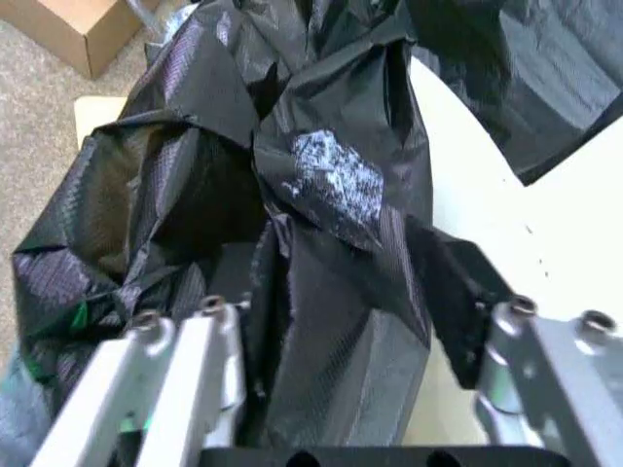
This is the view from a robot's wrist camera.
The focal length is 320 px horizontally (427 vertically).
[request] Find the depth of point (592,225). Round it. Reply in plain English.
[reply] Approximately 36 centimeters.
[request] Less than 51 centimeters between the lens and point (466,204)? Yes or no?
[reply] Yes.
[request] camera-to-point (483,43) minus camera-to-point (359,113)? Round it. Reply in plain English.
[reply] It's 11 centimeters farther away.
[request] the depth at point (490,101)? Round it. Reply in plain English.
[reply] 28 centimeters or so.
